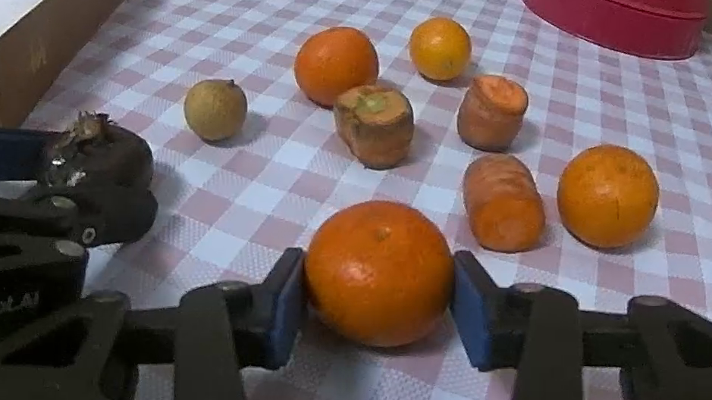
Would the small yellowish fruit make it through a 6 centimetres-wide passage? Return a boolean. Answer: True
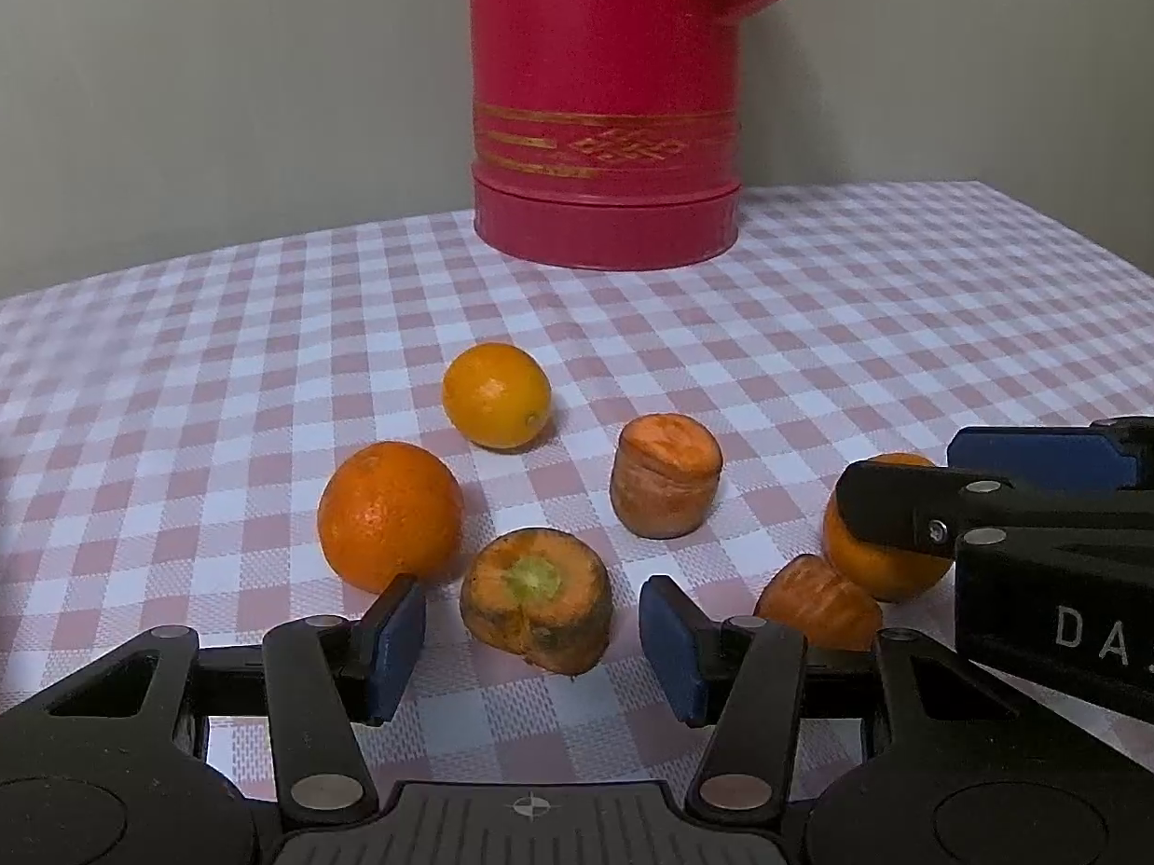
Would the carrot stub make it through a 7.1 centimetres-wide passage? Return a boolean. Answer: True
